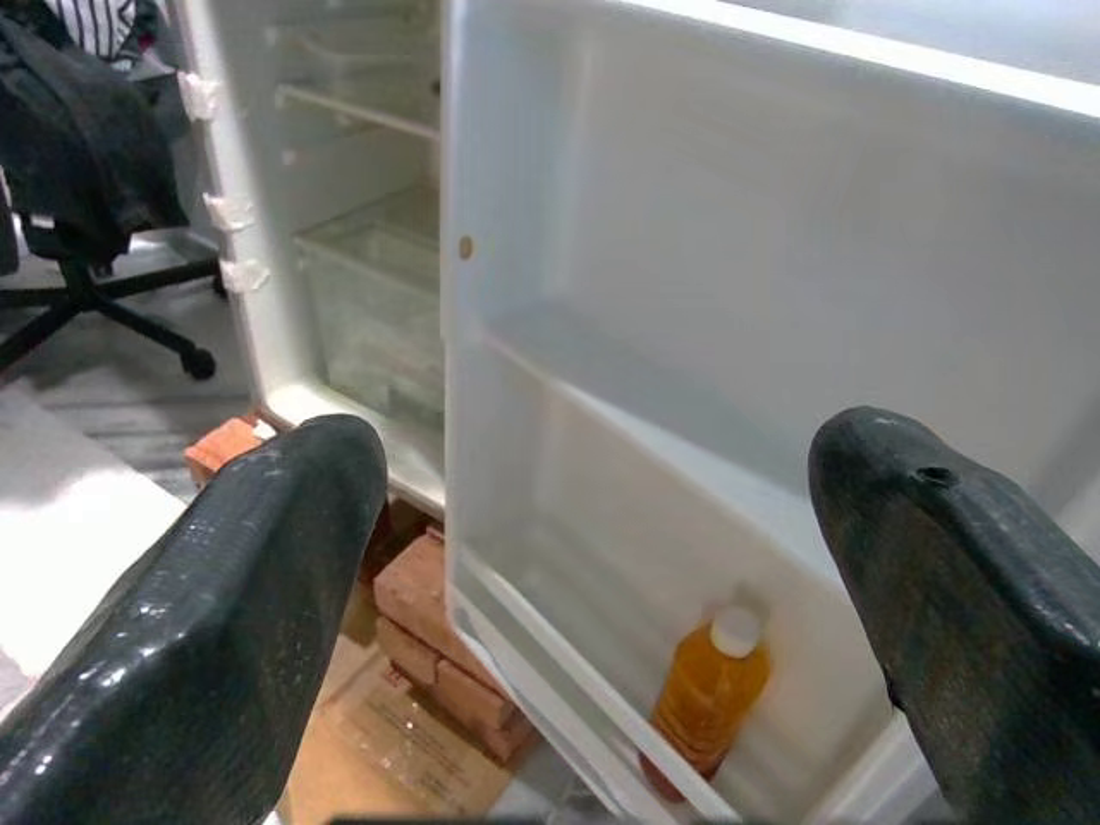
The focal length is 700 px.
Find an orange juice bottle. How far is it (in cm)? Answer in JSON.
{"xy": [705, 695], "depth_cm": 47.6}
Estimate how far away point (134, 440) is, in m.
1.234
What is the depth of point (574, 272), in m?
0.472
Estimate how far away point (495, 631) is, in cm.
61.1
